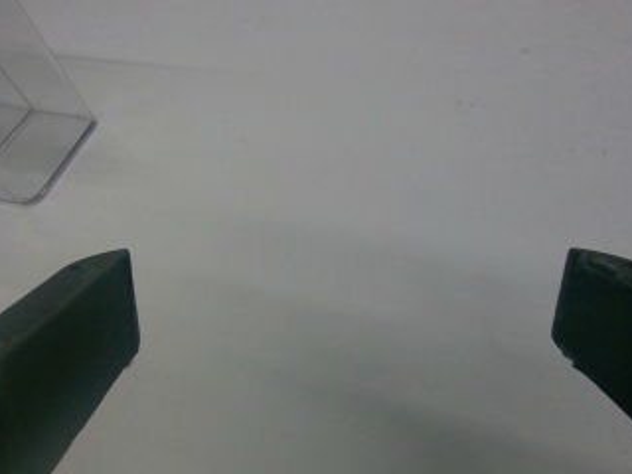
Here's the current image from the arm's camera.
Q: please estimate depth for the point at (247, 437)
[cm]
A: 13 cm
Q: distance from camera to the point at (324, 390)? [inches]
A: 5 in
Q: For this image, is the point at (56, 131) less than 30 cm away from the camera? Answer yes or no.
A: yes
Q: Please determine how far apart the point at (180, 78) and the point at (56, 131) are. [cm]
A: 7 cm
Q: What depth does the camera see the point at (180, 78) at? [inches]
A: 9 in
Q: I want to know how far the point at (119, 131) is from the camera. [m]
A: 0.22 m
